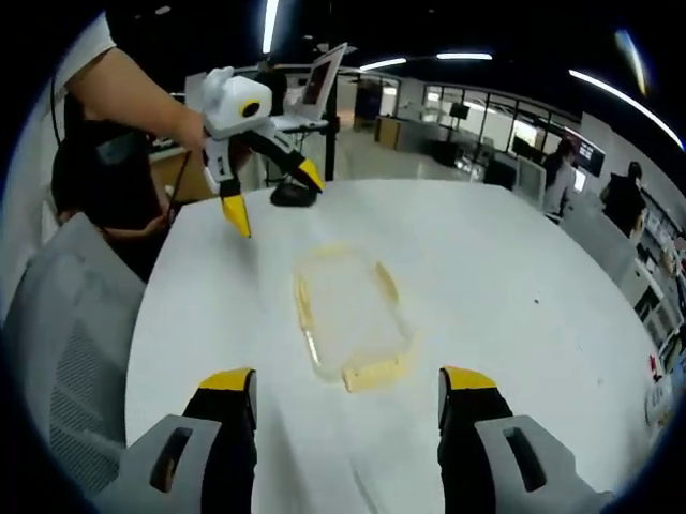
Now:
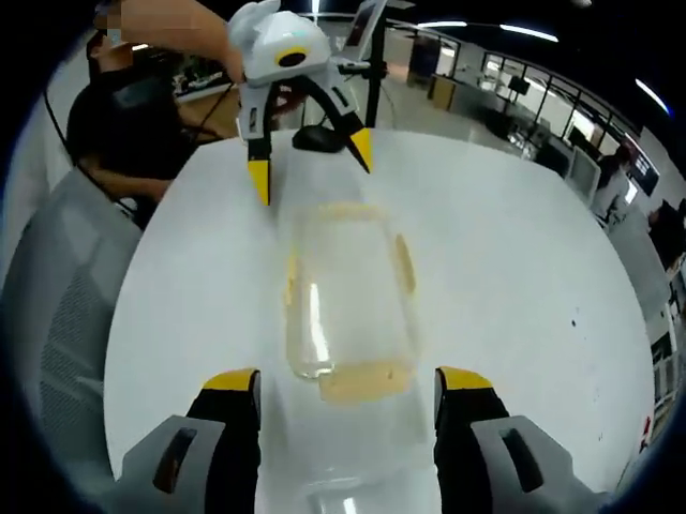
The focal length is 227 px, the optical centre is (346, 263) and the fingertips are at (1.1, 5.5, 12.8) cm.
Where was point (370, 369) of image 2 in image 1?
[382, 358]
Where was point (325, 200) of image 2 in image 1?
[309, 245]
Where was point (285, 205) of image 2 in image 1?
[277, 252]
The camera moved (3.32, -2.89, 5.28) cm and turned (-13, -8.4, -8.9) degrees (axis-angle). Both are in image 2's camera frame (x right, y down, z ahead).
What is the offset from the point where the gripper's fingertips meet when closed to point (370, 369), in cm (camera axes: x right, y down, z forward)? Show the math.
In image 1: (382, 358)
Lens distortion: small
With the camera's turn undone = (382, 358) rotated by (13, 8.4, 8.9) degrees = (403, 310)
Shift in y = 310 - 369 = -59 px
Pixels from centre = 310 - 263 = 47 px
Depth = (focal length * move down - pixels from centre * move ahead) / shift = (227 * (-2.89) - 47 * 5.28) / (-59) = (-656.03 - 248.16) / (-59) = -904.19 / (-59) = 15.3 cm
Right of the camera ~ 1.8 cm
Down from the camera ~ 7.7 cm
From the fingertips = (right, down, depth) - fingertips = (1.8, 7.7, 15.3) - (1.1, 5.5, 12.8) = (0.7, 2.2, 2.5) cm
Between the fingers? no
